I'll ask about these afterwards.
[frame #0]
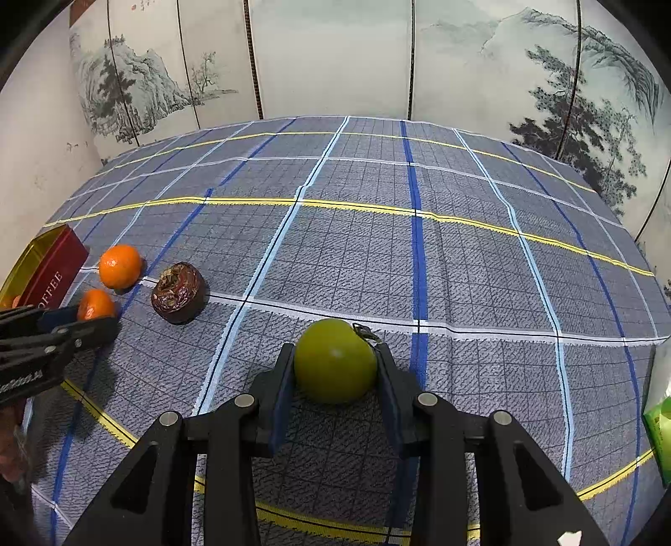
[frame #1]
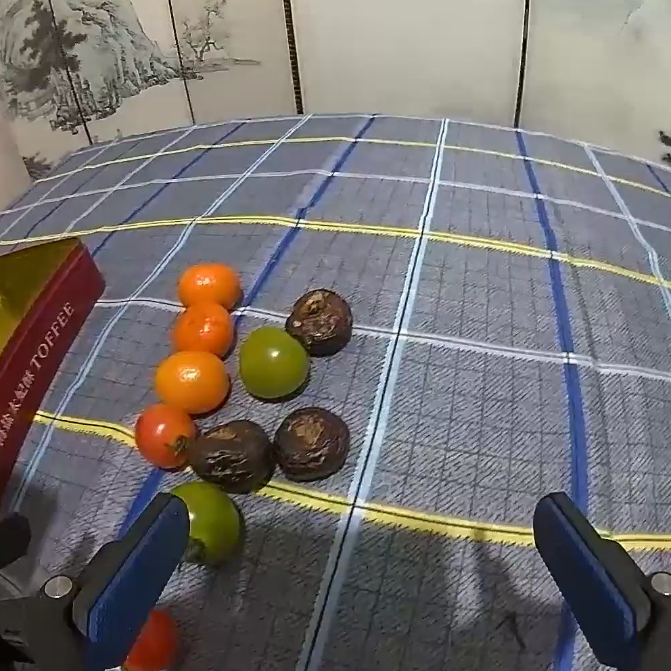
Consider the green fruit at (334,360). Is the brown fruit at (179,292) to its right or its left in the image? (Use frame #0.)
left
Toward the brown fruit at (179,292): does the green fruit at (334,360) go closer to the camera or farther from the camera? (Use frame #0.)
farther
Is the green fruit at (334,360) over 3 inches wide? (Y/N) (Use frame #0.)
N
